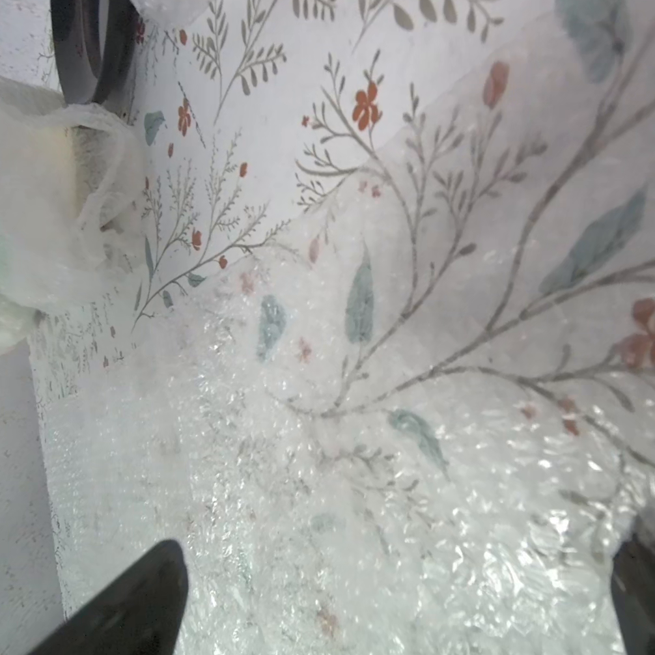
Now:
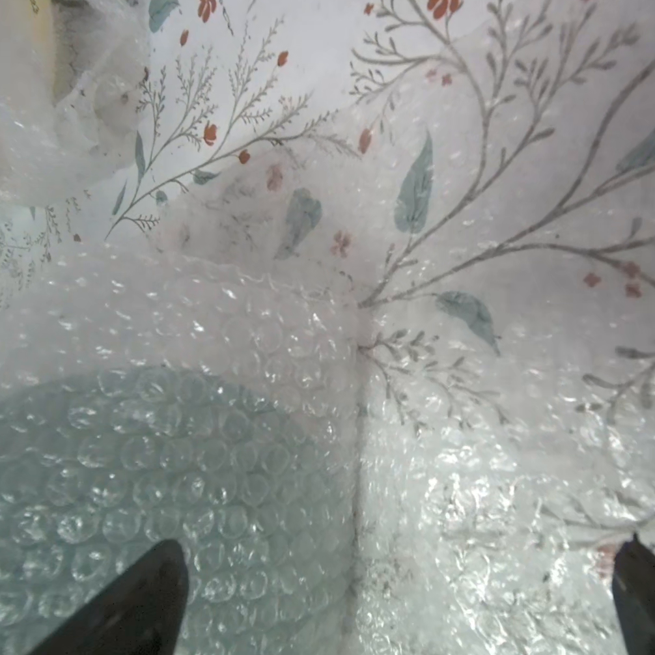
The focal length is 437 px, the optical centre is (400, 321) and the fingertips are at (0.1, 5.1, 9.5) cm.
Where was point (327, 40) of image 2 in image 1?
[275, 152]
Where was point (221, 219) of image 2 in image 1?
[211, 320]
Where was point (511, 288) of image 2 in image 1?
[453, 412]
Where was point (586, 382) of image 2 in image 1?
[533, 524]
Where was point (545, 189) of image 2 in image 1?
[473, 309]
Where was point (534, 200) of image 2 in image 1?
[465, 320]
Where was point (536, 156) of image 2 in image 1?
[461, 273]
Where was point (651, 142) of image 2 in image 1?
[571, 263]
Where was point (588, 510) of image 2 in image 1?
out of view
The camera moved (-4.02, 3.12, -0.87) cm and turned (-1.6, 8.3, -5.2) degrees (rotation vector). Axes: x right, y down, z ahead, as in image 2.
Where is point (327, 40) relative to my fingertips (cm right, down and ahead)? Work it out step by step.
Match in image 1: (275, 152)
Lens distortion: small
Corrected for the turn = (275, 152) rotated by (1.6, -8.3, 5.2) degrees = (219, 114)
Parallax in x = 219 - 327 = -108 px
Pixels from centre = 219 - 400 = -181 px
Depth = (focal length * move right - pixels from centre * move ahead) / parallax = (437 * (-4.02) - (-181) * (-0.87)) / (-108) = (-1756.74 - 157.47) / (-108) = -1914.21 / (-108) = 17.7 cm
Right of the camera: about -3.0 cm
Down from the camera: about -10.6 cm
Offset = (right, down, depth) - fingertips = (-3.0, -10.6, 17.7) - (0.1, 5.1, 9.5) = (-3.1, -15.7, 8.2) cm
Between the fingers? no
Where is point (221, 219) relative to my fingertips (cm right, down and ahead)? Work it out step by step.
Match in image 1: (211, 320)
Lens distortion: small
Corrected for the turn = (211, 320) rotated by (1.6, -8.3, 5.2) degrees = (132, 286)
Parallax in x = 132 - 221 = -89 px
Pixels from centre = 132 - 400 = -268 px
Depth = (focal length * move right - pixels from centre * move ahead) / parallax = (437 * (-4.02) - (-268) * (-0.87)) / (-89) = (-1756.74 - 233.16) / (-89) = -1989.9 / (-89) = 22.4 cm
Right of the camera: about -9.2 cm
Down from the camera: about -4.9 cm
Offset = (right, down, depth) - fingertips = (-9.2, -4.9, 22.4) - (0.1, 5.1, 9.5) = (-9.3, -10.0, 12.9) cm
Between the fingers? no
